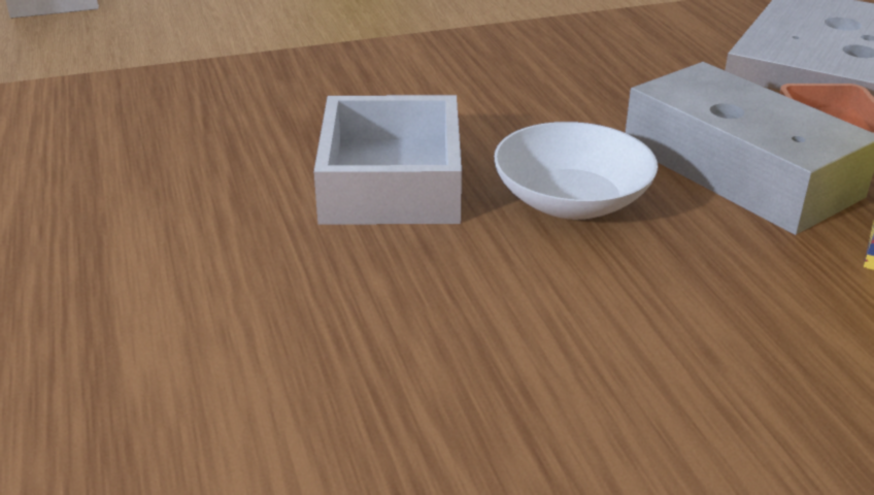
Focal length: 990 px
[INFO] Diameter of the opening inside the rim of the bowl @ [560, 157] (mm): 82 mm
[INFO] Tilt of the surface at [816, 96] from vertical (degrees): 0 degrees
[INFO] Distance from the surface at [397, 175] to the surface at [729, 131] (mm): 178 mm
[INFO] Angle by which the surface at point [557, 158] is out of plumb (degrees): 49 degrees
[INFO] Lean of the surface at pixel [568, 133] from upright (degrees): 27 degrees
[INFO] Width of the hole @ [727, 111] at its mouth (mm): 19 mm
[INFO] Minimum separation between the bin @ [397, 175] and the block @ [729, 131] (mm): 100 mm
